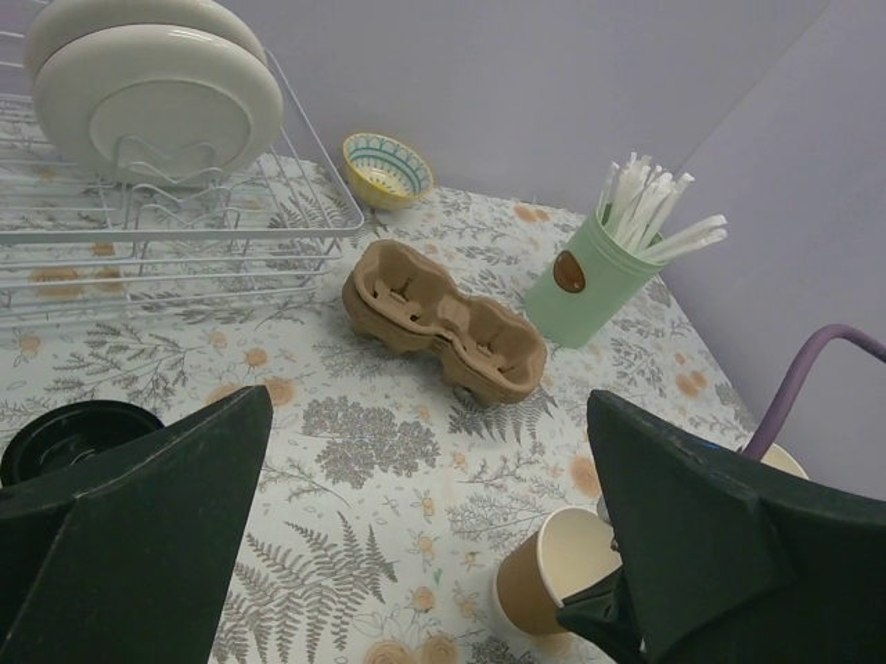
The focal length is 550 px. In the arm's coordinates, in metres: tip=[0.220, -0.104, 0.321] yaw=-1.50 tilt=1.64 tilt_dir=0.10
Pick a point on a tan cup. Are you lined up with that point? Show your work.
Tan cup: at (568, 556)
Spot straight below the gripper: (224, 658)
Offset right in the picture ≈ 0.237 m
Offset up in the picture ≈ 0.084 m
Picture right, in the arm's axes = (cos(yaw), sin(yaw)) = (cos(-1.50), sin(-1.50)) = (0.071, -0.997)
Picture up, in the arm's axes = (-sin(yaw), cos(yaw)) = (0.997, 0.071)
Move = offset right × picture right + offset up × picture up = 0.237 × (0.071, -0.997) + 0.084 × (0.997, 0.071) = (0.101, -0.230) m
Target = tip + move = (0.220, -0.104) + (0.101, -0.230) = (0.321, -0.334) m
Distance to move = √(0.101² + (-0.230)²) = 0.251 m
Lined up (within 0.02 m)? 0.251 ≥ 0.02, so no
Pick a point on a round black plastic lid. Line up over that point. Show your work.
Round black plastic lid: at (75, 432)
Spot straight below the gripper: (224, 658)
Offset right in the picture ≈ -0.132 m
Offset up in the picture ≈ 0.107 m
Picture right, in the arm's axes = (cos(yaw), sin(yaw)) = (cos(-1.50), sin(-1.50)) = (0.071, -0.997)
Picture up, in the arm's axes = (-sin(yaw), cos(yaw)) = (0.997, 0.071)
Move = offset right × picture right + offset up × picture up = -0.132 × (0.071, -0.997) + 0.107 × (0.997, 0.071) = (0.097, 0.139) m
Target = tip + move = (0.220, -0.104) + (0.097, 0.139) = (0.317, 0.035) m
Distance to move = √(0.097² + 0.139²) = 0.169 m
Already lined up (within 0.02 m)? 0.169 ≥ 0.02, so no
